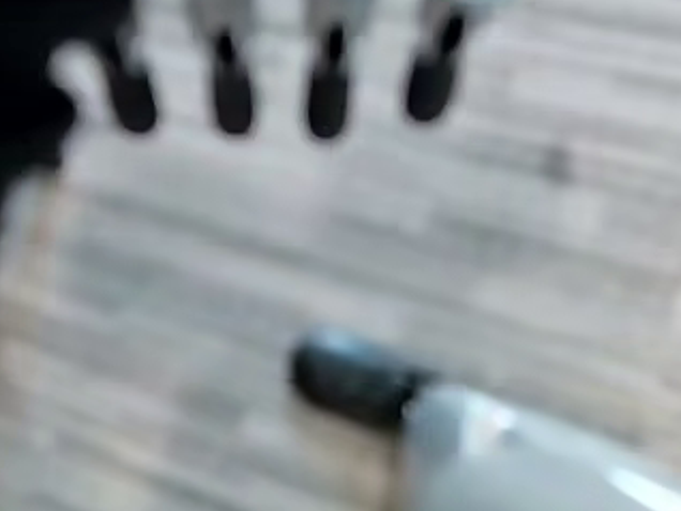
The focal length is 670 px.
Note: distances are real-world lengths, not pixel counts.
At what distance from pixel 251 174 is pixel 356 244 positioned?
0.432 ft

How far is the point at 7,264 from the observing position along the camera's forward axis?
2.263 ft

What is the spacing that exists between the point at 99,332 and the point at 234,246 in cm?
15.8

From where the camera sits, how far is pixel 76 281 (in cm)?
67.1

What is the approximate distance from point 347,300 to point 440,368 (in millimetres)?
102

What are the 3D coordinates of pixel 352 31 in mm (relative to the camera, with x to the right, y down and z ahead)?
(3, -53, 158)

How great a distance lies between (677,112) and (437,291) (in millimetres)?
271

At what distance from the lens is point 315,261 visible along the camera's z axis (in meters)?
0.64

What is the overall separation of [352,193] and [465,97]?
14.5cm

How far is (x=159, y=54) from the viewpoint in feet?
2.38

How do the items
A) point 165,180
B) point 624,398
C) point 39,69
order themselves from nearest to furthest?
point 39,69 < point 624,398 < point 165,180

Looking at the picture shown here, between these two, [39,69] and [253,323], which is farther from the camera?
[253,323]

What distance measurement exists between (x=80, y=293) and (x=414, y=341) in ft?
1.10

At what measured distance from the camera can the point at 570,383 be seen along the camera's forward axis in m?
0.59

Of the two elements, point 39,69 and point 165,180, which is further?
point 165,180

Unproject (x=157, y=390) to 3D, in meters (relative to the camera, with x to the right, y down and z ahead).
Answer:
(-0.173, 0.127, 0.630)

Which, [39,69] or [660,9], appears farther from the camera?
[660,9]

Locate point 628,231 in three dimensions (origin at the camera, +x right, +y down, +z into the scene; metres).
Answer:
(0.251, -0.021, 0.610)

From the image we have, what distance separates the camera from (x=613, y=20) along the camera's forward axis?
659 mm

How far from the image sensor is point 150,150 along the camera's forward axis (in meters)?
0.70

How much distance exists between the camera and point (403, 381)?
0.57m

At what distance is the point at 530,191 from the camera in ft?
2.07

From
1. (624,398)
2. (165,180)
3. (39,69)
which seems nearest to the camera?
(39,69)
